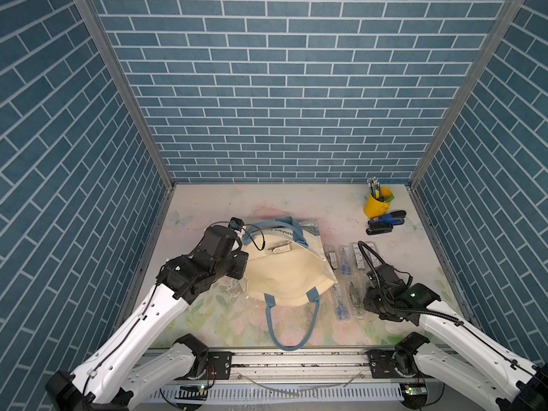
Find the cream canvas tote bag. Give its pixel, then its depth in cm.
(288, 265), 96.6 cm
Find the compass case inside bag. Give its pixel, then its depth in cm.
(279, 249), 97.0 cm
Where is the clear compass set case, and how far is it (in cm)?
(329, 250), 99.7 cm
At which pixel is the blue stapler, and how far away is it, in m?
(397, 217), 1.072 m
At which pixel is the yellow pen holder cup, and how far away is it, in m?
(374, 208), 1.046 m
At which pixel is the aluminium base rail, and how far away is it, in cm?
(259, 380), 73.1 cm
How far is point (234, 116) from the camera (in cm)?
101.1
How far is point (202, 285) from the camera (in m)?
0.50
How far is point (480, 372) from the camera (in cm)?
47.3
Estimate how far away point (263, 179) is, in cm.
128.3
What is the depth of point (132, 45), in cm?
81.9
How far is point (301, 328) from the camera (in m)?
0.82
